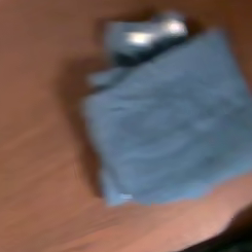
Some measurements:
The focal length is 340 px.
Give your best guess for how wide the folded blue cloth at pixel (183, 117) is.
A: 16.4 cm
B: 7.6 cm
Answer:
A: 16.4 cm
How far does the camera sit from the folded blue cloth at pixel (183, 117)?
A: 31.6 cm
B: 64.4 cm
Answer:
A: 31.6 cm
